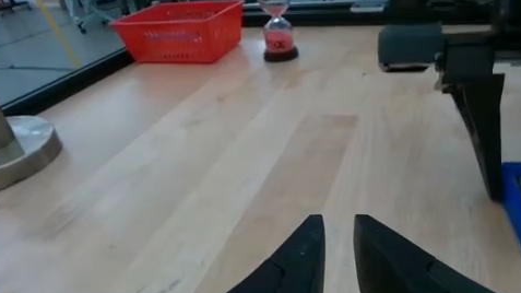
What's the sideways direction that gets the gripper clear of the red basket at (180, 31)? right
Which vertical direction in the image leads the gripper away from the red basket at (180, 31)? down
